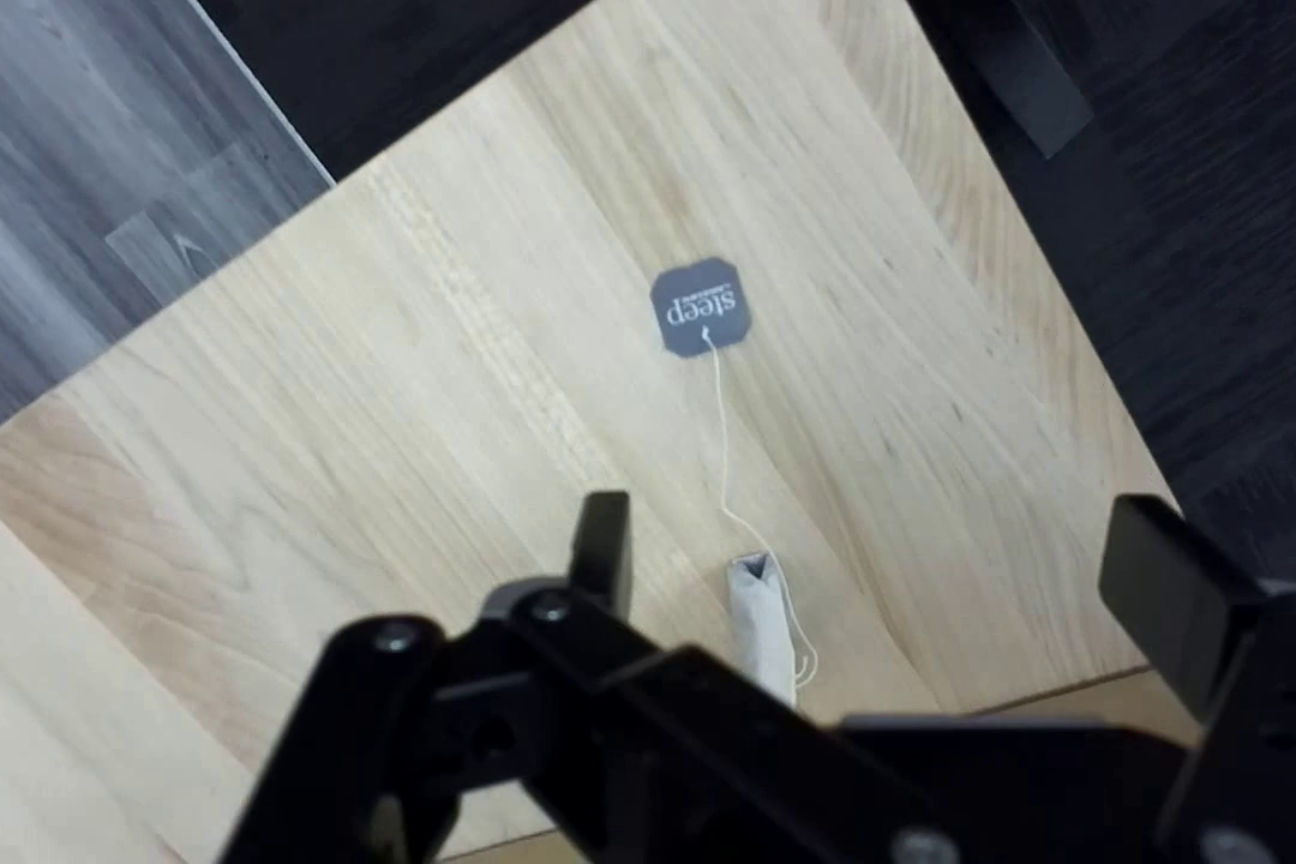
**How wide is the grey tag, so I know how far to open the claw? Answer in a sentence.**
Width-wise, the grey tag comes in at 2.8 centimetres.

